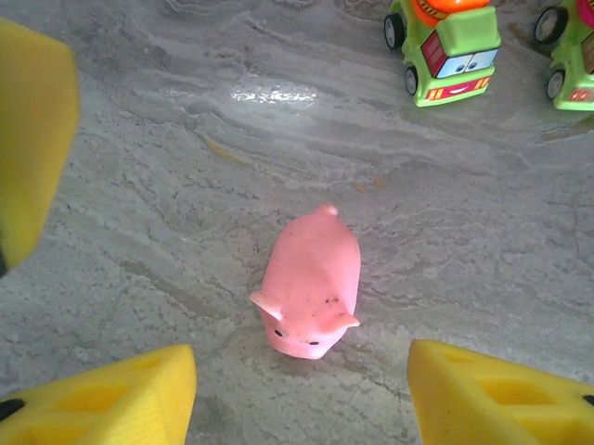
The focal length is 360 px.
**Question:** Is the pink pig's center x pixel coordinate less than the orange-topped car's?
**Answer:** Yes.

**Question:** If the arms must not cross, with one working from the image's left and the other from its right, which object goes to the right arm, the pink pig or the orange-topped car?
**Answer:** The orange-topped car.

